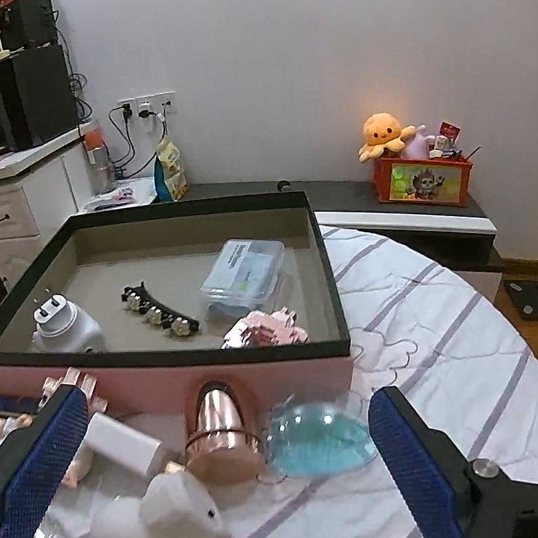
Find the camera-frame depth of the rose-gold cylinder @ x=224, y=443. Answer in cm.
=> 19.3 cm
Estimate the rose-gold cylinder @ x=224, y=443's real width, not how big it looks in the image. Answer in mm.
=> 38 mm
